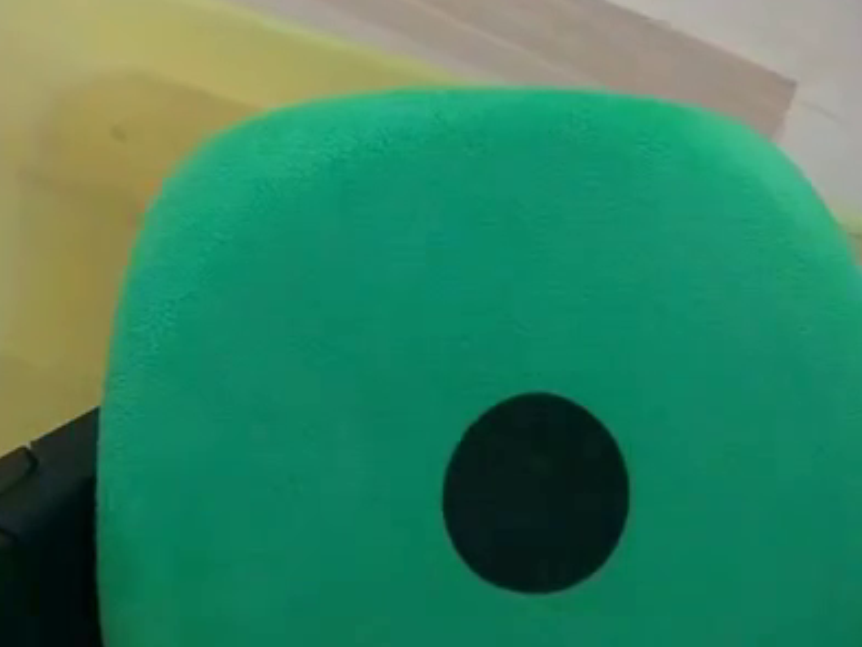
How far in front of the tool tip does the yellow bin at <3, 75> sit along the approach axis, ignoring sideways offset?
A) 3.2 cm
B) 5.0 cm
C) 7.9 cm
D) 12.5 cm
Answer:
C
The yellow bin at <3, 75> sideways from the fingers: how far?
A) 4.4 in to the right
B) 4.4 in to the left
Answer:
B
